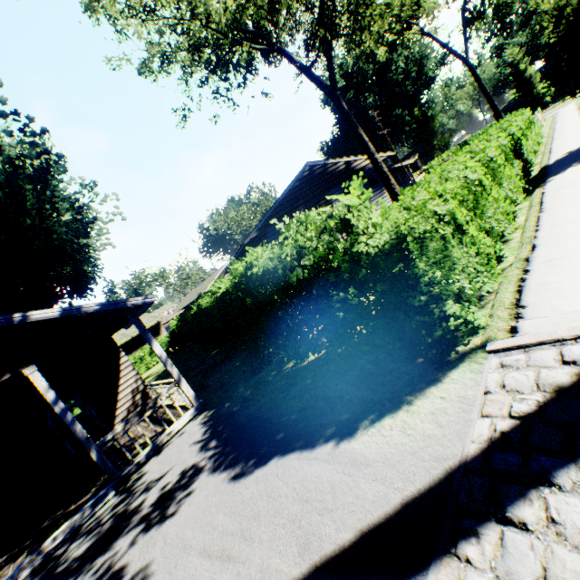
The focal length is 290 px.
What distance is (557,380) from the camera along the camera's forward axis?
2945mm

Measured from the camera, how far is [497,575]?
6.38 ft

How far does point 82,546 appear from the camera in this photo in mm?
5531

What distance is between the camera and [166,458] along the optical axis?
7.06 meters

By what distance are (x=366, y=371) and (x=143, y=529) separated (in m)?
4.65

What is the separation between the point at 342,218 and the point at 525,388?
10.5 ft

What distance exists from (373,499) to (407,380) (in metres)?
1.87

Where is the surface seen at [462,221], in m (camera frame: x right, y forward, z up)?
(3.08, 5.18, 1.22)

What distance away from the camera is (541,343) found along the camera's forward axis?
11.4 feet

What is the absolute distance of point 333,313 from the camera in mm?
4488

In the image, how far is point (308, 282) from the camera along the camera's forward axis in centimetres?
477

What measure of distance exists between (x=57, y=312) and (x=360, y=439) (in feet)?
24.1

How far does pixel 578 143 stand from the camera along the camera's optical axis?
36.3ft

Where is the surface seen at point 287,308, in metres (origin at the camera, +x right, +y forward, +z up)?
(-0.05, 5.84, -0.37)

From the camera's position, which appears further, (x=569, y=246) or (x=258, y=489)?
(x=569, y=246)

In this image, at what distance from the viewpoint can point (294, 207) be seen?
18.7 m

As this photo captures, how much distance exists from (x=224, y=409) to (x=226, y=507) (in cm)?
370

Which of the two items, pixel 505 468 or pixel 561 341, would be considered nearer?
pixel 505 468

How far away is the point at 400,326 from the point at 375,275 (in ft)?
2.92

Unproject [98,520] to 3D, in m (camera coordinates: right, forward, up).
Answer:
(-4.07, 6.15, -4.89)

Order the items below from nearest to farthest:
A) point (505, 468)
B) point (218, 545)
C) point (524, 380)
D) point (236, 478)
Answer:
point (505, 468) < point (524, 380) < point (218, 545) < point (236, 478)

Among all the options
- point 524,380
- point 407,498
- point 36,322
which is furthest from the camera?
point 36,322

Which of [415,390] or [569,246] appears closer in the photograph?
[415,390]
